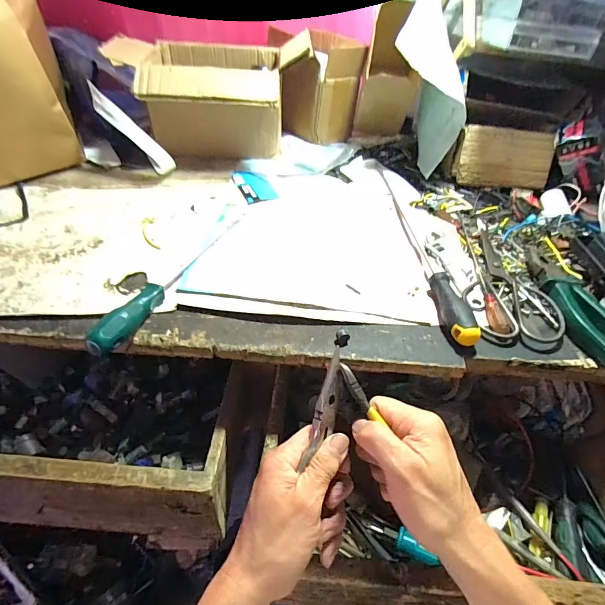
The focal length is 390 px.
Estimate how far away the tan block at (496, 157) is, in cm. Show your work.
Edges: (456, 153), (551, 163)
Real size across the line of sight ≈ 15.1 cm
Apparent size = √((551 − 456)² + (163 − 153)²) = 96 px
Depth = focal length × real size / apparent size = 390 × 15.1 / 96 = 61.3 cm
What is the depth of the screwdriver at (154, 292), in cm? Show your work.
Edges: (87, 350), (244, 214)
Real size across the line of sight ≈ 23.6 cm
Apparent size = √((244 − 87)² + (350 − 214)²) = 208 px
Depth = focal length × real size / apparent size = 390 × 23.6 / 208 = 44.2 cm
